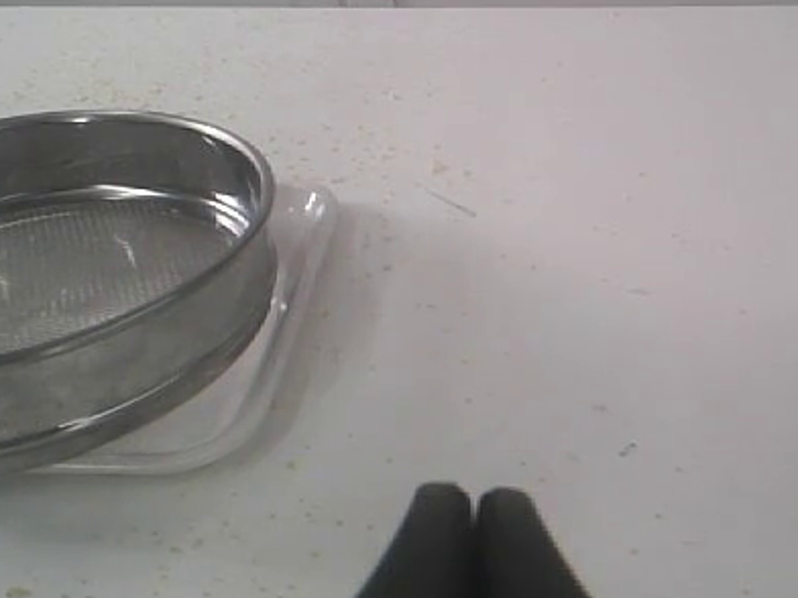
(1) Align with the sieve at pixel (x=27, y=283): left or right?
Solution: left
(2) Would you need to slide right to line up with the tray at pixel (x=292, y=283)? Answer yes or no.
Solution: No.
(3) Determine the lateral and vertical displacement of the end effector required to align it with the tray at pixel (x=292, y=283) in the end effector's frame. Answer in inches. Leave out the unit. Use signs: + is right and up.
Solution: (-2.9, -3.0)
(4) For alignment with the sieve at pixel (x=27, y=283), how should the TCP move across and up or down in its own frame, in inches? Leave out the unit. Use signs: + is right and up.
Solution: (-7.6, -3.2)
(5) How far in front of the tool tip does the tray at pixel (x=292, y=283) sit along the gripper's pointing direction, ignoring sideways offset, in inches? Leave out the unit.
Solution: 12.1
